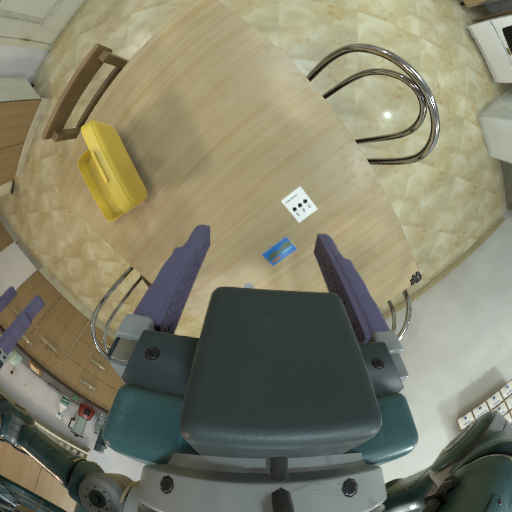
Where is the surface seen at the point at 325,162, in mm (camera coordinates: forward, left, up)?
(474, -163, 220)

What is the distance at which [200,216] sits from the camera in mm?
552

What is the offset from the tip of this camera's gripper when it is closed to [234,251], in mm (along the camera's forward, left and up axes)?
(433, 64, -1)

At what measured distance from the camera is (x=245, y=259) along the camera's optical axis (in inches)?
24.13

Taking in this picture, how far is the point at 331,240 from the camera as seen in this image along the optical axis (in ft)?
0.505

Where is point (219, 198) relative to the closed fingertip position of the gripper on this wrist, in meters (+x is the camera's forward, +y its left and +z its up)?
(0.359, 0.095, 0.128)

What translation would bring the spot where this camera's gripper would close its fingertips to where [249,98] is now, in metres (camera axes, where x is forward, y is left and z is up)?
(0.237, 0.020, 0.334)

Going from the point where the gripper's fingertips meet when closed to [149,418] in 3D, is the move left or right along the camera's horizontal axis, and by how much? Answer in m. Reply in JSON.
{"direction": "left", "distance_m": 0.030}

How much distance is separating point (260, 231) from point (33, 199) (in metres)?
2.178

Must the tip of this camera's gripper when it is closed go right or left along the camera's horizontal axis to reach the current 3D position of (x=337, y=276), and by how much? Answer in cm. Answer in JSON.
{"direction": "right", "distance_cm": 4.0}

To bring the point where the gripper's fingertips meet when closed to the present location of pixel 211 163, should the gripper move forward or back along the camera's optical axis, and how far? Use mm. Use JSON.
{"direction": "forward", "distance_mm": 315}

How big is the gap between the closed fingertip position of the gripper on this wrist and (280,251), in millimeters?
430

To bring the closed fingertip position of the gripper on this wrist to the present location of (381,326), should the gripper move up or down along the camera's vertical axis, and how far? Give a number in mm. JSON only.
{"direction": "down", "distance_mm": 43}

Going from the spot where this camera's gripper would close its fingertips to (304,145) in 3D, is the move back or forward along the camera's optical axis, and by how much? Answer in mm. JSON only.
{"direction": "forward", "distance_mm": 288}

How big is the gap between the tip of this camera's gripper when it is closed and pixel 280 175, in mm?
375

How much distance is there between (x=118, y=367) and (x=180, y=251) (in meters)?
0.077

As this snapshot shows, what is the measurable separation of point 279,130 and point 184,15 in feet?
1.304

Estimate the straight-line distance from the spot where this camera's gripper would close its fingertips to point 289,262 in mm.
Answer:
456

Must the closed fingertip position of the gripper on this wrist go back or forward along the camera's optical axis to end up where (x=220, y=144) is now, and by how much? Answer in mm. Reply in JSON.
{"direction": "forward", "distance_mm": 292}

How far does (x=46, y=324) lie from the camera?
1.347 metres
